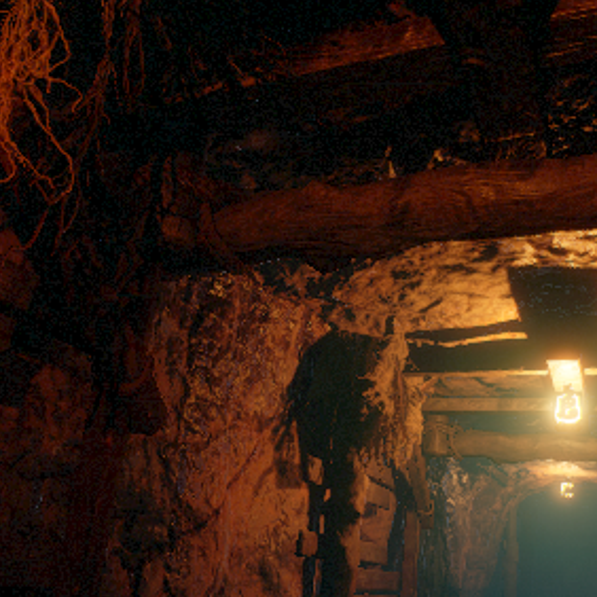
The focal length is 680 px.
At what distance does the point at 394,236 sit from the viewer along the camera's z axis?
344cm

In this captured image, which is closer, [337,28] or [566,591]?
[337,28]

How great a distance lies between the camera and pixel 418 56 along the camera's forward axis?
2981 millimetres

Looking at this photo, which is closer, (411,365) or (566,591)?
(411,365)

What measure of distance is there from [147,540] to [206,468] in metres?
0.83

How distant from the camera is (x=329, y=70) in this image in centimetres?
312

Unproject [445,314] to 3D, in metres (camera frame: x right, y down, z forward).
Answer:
(1.43, 0.20, 6.56)

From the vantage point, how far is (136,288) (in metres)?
3.79

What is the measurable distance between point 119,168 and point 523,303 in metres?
3.94

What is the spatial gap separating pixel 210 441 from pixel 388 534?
14.9 ft

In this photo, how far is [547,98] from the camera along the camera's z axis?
3451 mm

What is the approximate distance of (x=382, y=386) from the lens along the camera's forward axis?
6.67 metres

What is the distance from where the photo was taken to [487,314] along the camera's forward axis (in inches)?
254

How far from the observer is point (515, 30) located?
8.65 ft

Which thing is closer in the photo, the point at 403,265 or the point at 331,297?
the point at 403,265

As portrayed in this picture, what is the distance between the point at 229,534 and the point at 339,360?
86.6 inches

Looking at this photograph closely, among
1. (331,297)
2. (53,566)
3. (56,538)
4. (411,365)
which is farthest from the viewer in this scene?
(411,365)

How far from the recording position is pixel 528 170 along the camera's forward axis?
314 cm

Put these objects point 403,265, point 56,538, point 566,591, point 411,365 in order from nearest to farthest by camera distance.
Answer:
point 56,538, point 403,265, point 411,365, point 566,591

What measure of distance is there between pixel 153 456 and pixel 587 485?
1485 cm

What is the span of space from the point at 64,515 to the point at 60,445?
40cm

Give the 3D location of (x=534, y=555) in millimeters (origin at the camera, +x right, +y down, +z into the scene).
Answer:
(7516, 8227, 20429)

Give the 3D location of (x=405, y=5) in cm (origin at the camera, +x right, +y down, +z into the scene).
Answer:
(49, -128, 326)
